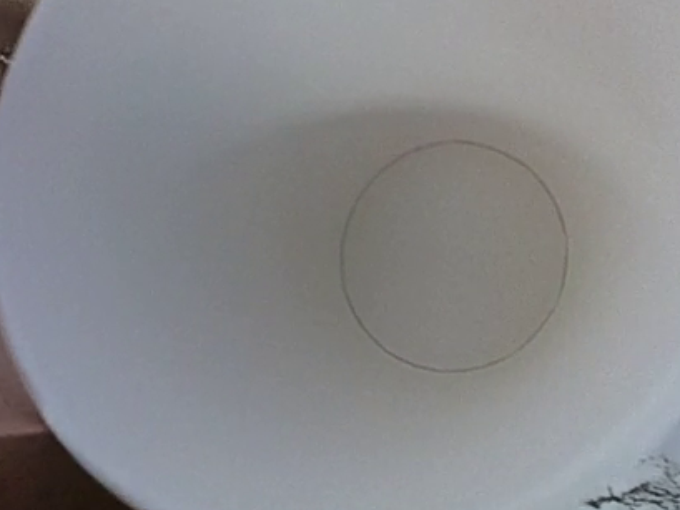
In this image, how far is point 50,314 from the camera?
0.061 meters

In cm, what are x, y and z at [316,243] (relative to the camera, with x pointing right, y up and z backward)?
(-0.6, 0.3, -13.6)

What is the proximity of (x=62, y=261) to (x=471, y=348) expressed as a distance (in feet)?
0.345

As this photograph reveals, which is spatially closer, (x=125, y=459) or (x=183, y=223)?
(x=125, y=459)

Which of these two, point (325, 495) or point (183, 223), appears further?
point (183, 223)

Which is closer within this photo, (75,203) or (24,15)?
(75,203)

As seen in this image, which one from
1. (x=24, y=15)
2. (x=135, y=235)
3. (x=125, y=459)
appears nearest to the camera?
(x=125, y=459)

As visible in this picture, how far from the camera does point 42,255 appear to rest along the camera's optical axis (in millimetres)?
64

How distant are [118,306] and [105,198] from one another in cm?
1.6

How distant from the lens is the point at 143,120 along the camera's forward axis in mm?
79

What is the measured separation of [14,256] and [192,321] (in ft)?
0.090

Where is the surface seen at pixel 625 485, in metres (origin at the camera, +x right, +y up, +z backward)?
(0.083, -0.066, -0.143)

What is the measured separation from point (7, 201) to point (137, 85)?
25 mm

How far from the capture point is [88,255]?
0.070m

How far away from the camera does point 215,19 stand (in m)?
0.077

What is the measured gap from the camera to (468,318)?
5.68 inches

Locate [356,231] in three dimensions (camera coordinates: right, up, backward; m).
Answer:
(0.004, 0.006, -0.154)

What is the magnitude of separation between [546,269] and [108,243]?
0.106m

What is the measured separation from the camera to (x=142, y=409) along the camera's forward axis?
6.0 centimetres

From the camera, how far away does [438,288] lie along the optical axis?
0.147 m

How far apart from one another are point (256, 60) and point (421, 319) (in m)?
0.085

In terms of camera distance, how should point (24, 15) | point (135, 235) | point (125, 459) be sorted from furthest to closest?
point (24, 15), point (135, 235), point (125, 459)

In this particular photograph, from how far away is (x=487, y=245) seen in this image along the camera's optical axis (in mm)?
144
